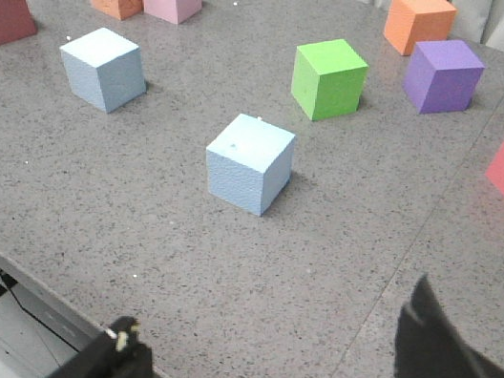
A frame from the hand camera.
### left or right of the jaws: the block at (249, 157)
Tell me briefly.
Measured against the claw, the block at (249, 157) lies left.

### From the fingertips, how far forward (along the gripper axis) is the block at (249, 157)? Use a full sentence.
Along the gripper's pointing direction, the block at (249, 157) lies ahead of the fingertips by 0.306 m.

